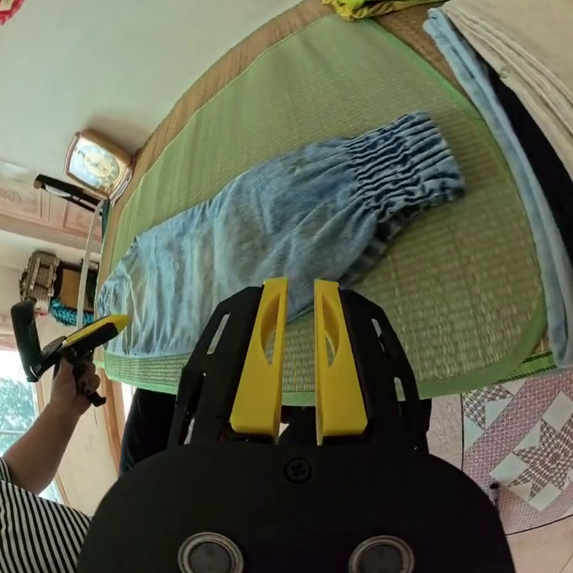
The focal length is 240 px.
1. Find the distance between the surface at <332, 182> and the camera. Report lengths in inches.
10.7 inches
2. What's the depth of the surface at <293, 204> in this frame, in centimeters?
30.8 centimeters
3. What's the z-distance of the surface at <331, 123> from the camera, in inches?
12.1 inches
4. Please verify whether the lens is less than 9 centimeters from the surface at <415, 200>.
no
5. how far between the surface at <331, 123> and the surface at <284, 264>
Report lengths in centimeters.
23.4 centimeters
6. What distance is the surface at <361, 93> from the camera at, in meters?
0.280 meters
